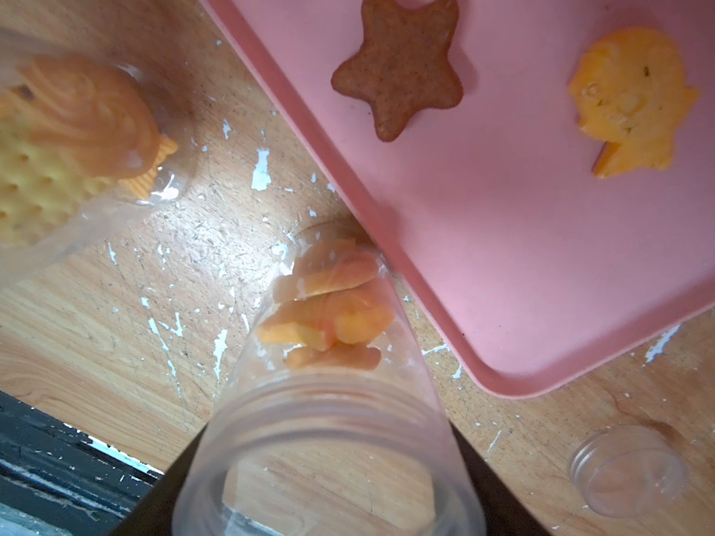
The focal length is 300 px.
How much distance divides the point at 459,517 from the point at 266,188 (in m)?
0.141

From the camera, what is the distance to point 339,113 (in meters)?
0.139

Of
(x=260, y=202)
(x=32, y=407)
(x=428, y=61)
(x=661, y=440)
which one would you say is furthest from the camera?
(x=661, y=440)

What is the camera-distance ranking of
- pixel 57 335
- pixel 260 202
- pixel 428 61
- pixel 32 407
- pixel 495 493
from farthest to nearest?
pixel 32 407 → pixel 57 335 → pixel 260 202 → pixel 428 61 → pixel 495 493

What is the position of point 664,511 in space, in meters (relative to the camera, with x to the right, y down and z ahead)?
(0.234, 0.174, 0.260)

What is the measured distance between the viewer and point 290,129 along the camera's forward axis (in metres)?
0.143

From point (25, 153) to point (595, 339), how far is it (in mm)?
279

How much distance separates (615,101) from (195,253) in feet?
0.685

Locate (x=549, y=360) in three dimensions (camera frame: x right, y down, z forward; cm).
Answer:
(11.7, 5.3, 19.9)

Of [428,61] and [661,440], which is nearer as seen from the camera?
[428,61]

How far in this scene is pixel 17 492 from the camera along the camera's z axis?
0.225m

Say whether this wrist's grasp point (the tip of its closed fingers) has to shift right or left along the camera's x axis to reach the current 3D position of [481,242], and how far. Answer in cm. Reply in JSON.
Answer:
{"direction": "right", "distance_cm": 7.3}

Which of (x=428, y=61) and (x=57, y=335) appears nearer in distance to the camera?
(x=428, y=61)

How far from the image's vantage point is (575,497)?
25.1cm

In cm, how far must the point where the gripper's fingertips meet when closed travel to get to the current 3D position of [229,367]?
12.2

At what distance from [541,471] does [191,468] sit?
10.38 inches

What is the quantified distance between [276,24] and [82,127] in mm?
86

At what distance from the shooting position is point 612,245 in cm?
17.1

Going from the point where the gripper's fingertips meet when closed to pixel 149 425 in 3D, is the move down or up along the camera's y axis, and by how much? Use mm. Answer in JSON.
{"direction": "down", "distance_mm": 58}

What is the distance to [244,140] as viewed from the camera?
14.2 centimetres

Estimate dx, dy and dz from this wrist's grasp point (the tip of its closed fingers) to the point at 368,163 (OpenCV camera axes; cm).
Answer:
(1.4, -9.7, 5.2)

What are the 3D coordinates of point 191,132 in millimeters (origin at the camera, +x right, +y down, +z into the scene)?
(-82, -62, 140)

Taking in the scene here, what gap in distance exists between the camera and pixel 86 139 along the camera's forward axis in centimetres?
8.8

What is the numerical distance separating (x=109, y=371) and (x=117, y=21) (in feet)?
0.623

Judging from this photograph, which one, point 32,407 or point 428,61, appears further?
point 32,407

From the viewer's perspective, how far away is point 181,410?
202mm

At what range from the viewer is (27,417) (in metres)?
0.200
